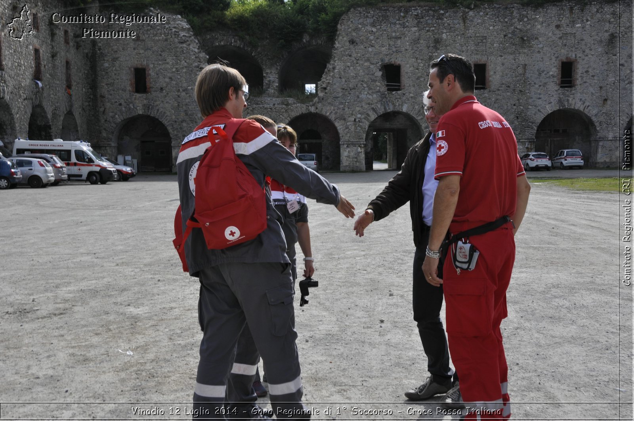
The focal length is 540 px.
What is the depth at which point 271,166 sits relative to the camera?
242 cm

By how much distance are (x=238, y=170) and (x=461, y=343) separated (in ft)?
4.27

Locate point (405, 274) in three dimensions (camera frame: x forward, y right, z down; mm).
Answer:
(6043, 992, 715)

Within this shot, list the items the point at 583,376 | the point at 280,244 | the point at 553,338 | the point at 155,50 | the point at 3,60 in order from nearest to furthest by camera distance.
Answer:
1. the point at 280,244
2. the point at 583,376
3. the point at 553,338
4. the point at 3,60
5. the point at 155,50

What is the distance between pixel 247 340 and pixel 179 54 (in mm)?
28993

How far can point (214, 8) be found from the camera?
31.3m

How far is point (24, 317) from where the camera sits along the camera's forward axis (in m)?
4.53

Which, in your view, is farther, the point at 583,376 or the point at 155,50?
the point at 155,50

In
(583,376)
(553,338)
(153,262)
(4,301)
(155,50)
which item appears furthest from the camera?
(155,50)

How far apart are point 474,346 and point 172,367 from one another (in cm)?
197

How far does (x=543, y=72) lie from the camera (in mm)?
30250

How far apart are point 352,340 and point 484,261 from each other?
1.71m

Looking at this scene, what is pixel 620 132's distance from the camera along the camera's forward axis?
31.4 m

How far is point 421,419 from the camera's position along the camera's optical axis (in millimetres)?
2881

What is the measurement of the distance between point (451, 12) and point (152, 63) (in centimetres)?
1666

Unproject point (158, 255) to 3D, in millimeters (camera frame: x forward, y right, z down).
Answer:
(7168, -2103, 600)

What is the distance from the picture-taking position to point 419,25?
97.8 feet

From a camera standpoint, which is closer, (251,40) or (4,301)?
(4,301)

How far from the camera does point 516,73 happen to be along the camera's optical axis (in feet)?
99.0

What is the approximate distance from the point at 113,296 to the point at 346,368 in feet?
9.04

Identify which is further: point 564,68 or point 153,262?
point 564,68

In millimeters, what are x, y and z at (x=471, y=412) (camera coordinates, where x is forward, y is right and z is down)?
(2504, 716, 938)

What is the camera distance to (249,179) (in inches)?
92.9
